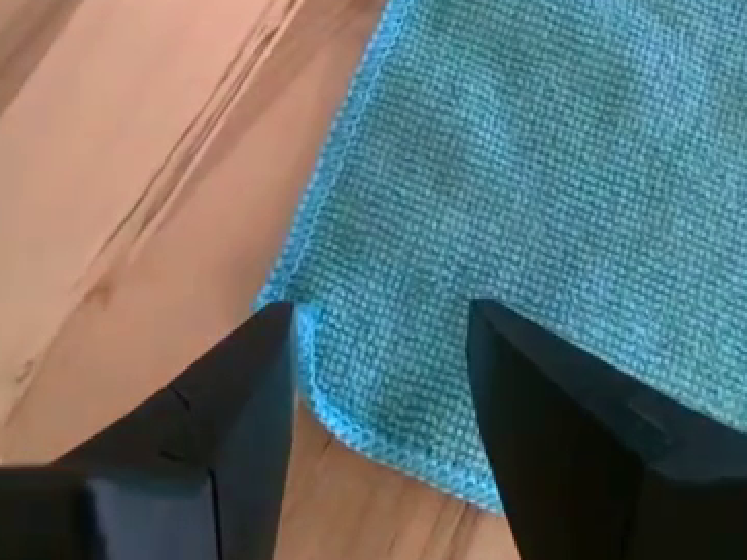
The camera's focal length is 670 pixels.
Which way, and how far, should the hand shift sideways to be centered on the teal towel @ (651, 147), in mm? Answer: right by 64 mm
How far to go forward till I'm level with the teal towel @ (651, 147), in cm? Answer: approximately 4.7 cm
